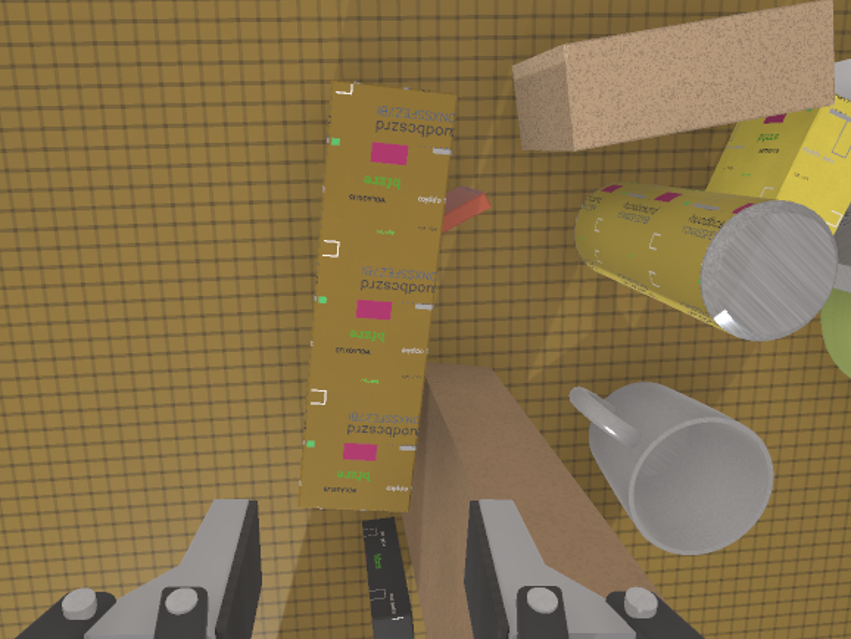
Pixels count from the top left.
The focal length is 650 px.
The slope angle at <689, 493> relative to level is 84°.
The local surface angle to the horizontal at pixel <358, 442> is 0°.
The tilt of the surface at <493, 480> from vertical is 0°.
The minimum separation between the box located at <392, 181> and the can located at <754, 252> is 9 centimetres.
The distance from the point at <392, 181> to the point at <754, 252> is 13 centimetres.
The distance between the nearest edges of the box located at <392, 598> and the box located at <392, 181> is 7 centimetres.
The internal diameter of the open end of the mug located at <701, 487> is 7 centimetres.
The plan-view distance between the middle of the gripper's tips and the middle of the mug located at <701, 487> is 20 centimetres.
